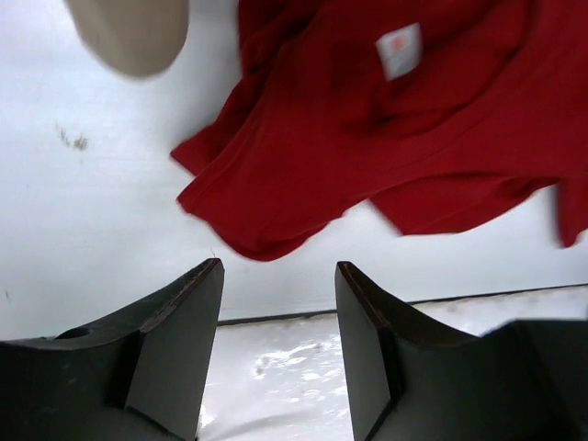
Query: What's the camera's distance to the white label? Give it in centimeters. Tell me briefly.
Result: The camera is 21.4 cm from the white label.
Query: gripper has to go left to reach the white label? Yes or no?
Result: No.
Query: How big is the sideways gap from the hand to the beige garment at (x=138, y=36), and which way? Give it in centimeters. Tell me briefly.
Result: Estimate: 4.5 cm left.
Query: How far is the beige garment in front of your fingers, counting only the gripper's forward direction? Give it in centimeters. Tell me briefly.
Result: Estimated 4.2 cm.
